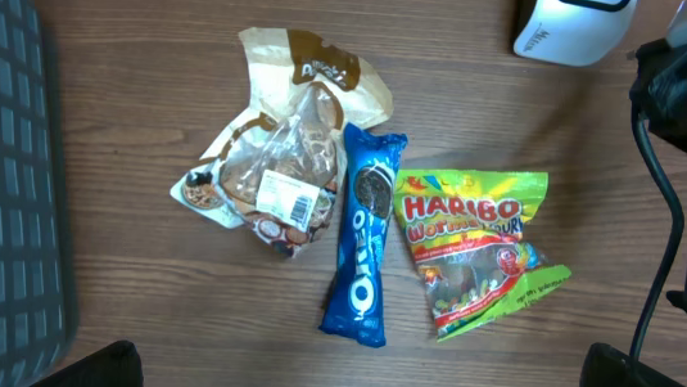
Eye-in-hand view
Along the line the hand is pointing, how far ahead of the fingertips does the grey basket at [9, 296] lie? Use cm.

15.3cm.

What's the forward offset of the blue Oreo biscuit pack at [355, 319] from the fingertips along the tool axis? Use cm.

21.2cm.

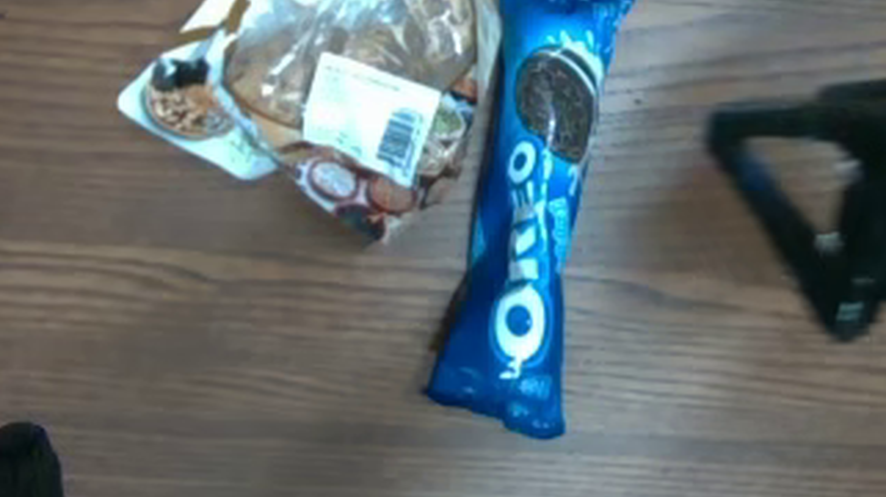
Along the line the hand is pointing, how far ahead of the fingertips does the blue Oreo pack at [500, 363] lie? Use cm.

21.7cm.

